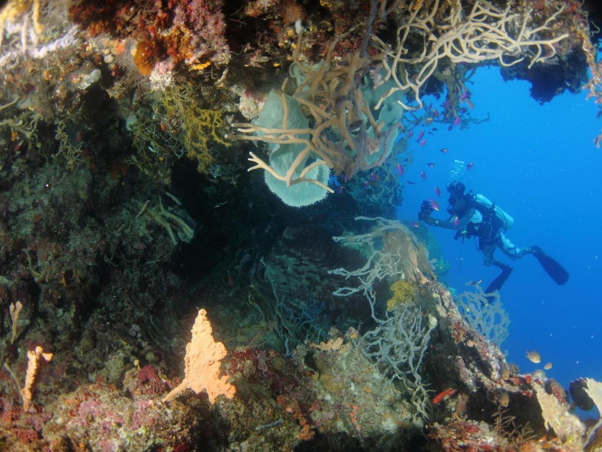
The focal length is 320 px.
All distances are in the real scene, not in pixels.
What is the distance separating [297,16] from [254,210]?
4.72m

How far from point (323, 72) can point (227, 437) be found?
11.7 feet

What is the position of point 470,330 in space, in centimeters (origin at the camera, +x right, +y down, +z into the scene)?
(266, 164, 495)

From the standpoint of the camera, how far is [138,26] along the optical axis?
2650 mm

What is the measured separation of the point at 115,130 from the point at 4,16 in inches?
58.9

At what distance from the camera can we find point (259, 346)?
439 cm

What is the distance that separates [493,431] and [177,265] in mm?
5087

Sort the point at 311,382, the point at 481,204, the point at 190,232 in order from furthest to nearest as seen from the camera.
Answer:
the point at 481,204, the point at 190,232, the point at 311,382

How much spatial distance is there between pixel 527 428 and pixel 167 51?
5473 mm

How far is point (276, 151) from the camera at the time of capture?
11.2ft

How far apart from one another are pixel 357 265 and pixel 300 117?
11.5 ft

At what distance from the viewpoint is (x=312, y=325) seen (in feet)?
18.5

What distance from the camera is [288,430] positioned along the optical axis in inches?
138

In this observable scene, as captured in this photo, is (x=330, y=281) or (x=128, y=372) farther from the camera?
(x=330, y=281)

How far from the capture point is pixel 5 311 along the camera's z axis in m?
3.86

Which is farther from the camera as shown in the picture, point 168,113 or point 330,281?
point 330,281

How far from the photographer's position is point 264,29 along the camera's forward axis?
2887 mm

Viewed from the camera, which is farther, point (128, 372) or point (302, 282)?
point (302, 282)

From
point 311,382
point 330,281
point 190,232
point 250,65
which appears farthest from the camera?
point 330,281

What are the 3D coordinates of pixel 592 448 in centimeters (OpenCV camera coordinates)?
(327, 249, 350)

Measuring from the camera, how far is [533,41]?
119 inches

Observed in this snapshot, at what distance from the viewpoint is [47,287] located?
157 inches

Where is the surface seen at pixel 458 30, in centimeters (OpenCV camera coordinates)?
(155, -192, 310)
